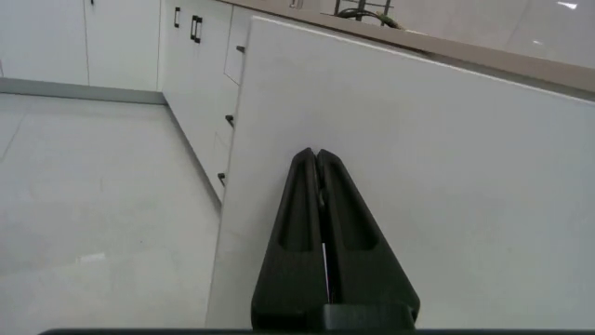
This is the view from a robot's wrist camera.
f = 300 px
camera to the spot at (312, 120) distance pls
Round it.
Estimated at 0.14 m.

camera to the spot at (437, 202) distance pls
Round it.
Estimated at 0.16 m.

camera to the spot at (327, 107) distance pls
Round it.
Estimated at 0.14 m.

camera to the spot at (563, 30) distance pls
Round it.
Estimated at 0.66 m.

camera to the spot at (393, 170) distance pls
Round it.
Estimated at 0.16 m.

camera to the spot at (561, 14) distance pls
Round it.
Estimated at 0.66 m.

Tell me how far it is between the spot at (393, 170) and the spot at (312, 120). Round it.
Estimated: 0.05 m.

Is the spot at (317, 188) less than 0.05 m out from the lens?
no

